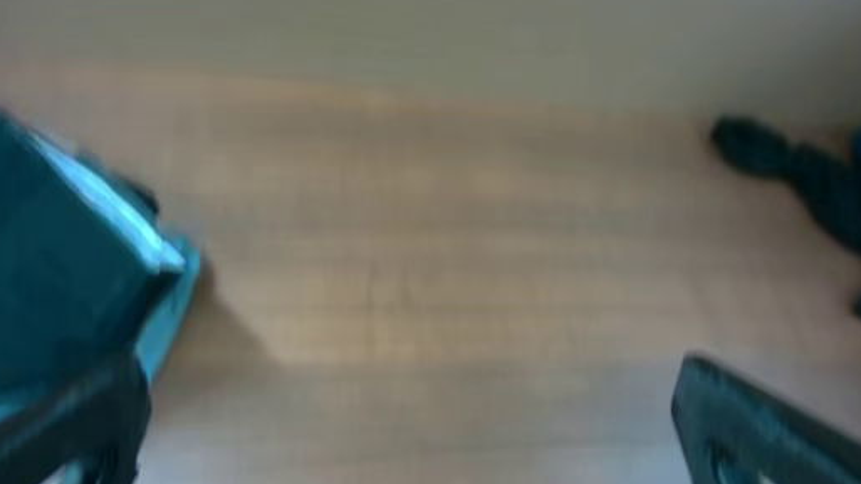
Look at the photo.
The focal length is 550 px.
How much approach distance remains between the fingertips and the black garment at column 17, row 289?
0.202 m
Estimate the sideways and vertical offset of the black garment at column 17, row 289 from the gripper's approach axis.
Left by 0.248 m, then down by 0.133 m
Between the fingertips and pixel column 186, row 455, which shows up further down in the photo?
Pixel column 186, row 455
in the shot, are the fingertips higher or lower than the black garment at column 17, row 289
Lower
